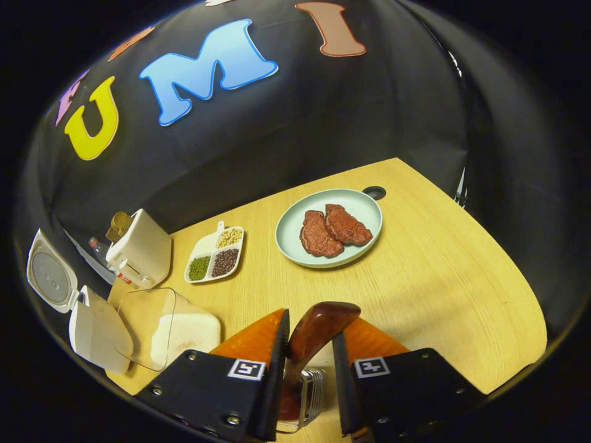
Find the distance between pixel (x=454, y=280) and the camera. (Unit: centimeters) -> 19.0
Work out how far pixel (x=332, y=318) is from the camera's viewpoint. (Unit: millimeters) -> 95
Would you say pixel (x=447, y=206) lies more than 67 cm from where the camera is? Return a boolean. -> false
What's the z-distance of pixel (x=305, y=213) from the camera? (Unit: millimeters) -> 390
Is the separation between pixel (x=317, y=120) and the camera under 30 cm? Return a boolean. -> false
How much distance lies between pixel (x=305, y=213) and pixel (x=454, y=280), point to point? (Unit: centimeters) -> 29.9
